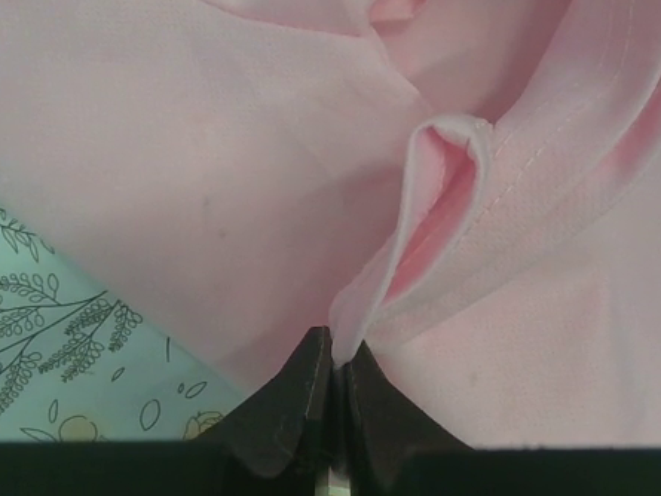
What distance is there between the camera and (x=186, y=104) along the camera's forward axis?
0.534 feet

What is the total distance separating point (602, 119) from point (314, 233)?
80 millimetres

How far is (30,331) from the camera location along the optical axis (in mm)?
167

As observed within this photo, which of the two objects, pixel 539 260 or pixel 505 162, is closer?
pixel 505 162

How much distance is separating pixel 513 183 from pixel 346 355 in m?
0.057

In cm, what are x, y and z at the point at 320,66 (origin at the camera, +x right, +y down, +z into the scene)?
(-0.3, -5.0, 16.1)

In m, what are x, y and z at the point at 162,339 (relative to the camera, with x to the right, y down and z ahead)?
(-0.050, 0.027, 0.172)

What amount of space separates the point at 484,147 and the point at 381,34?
2.21 inches

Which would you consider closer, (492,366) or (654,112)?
(654,112)

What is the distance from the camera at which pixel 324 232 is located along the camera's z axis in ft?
0.549

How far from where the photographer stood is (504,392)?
0.172m

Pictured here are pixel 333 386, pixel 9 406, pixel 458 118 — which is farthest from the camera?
pixel 9 406

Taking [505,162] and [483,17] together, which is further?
[483,17]

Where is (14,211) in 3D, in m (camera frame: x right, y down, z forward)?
(-0.089, -0.010, 0.164)

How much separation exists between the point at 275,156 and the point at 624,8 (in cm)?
9.5

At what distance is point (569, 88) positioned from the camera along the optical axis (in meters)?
0.138

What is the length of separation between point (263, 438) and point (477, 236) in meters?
0.081

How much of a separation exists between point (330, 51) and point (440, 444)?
0.116 m

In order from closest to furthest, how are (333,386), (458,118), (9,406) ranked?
(333,386) → (458,118) → (9,406)

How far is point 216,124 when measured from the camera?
0.537ft

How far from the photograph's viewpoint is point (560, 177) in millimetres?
137

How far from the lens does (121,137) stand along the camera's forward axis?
0.530 feet

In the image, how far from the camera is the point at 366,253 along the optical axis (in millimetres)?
166
